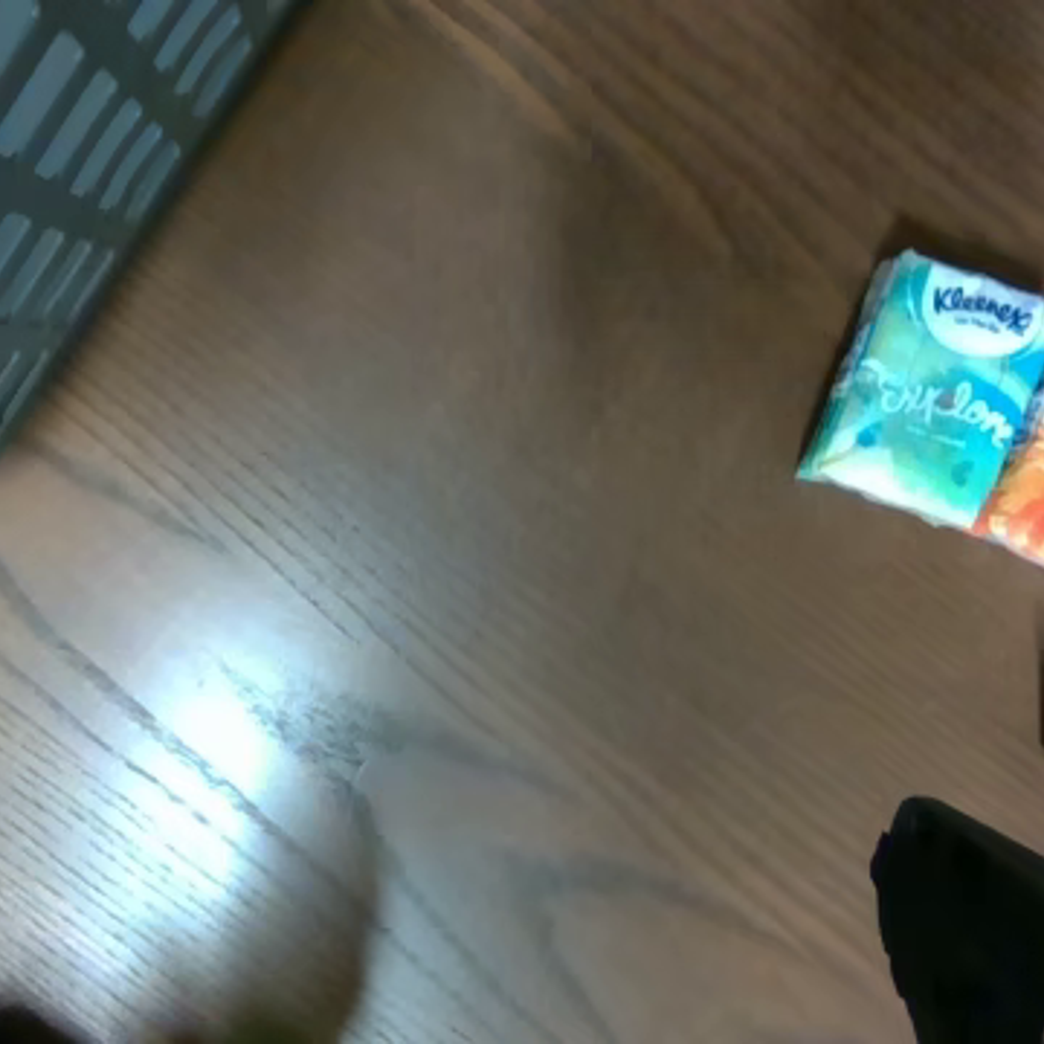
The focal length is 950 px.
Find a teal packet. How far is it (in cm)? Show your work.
Position in the image: (958, 334)
Edges: (892, 504), (973, 275)
Size in the image = sqrt((973 - 892)^2 + (504 - 275)^2) = 243 px
True size ≈ 7.3 cm
Distance from the camera = focal length * true size / size in the image = 950 * 7.3 / 243 = 28.5 cm
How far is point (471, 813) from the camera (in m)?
0.338
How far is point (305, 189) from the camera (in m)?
0.319
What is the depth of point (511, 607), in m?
0.329
